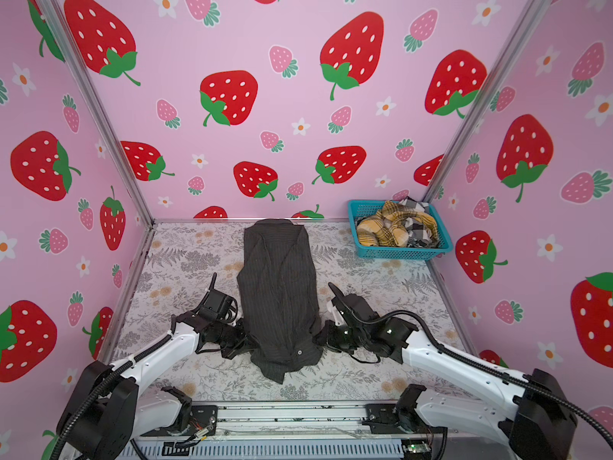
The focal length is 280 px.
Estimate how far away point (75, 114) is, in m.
0.801
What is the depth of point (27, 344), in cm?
64.0
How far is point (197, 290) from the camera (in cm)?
101.6
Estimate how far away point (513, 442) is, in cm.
43.9
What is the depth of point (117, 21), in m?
0.730
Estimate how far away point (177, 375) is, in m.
0.832
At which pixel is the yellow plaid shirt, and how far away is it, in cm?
(408, 221), 107.3 cm
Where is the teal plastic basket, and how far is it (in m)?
(444, 246), 1.042 m
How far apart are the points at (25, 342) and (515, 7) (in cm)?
144.9
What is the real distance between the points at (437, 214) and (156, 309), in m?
1.127
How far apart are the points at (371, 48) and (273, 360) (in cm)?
93.7
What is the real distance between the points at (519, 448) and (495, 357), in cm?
48.1
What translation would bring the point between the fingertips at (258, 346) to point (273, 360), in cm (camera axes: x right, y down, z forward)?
4.6, 5.3, 2.8
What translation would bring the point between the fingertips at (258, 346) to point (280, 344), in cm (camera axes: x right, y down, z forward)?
6.9, 1.1, 5.5
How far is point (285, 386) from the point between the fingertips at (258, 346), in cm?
14.0
